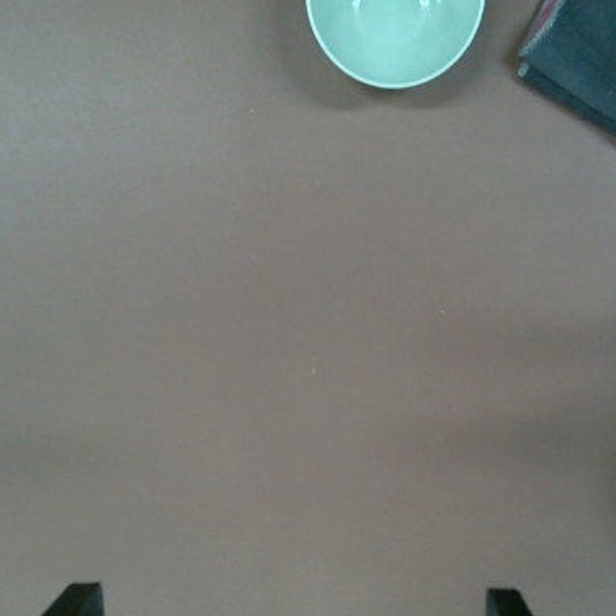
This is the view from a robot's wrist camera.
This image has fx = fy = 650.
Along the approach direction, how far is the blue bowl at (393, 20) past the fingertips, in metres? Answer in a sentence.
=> Along the gripper's pointing direction, the blue bowl at (393, 20) lies ahead of the fingertips by 0.349 metres.
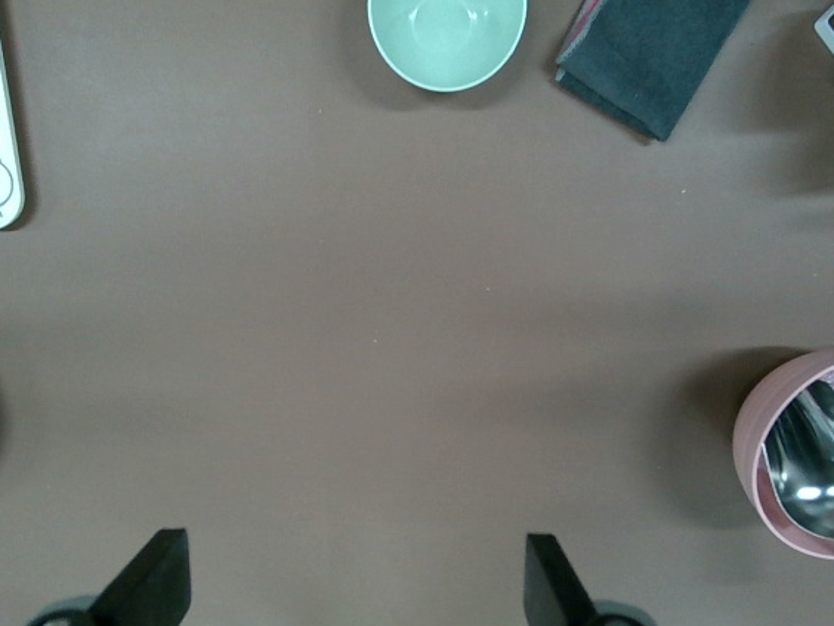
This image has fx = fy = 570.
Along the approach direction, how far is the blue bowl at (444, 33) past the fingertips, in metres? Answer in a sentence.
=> Along the gripper's pointing direction, the blue bowl at (444, 33) lies ahead of the fingertips by 0.347 metres.
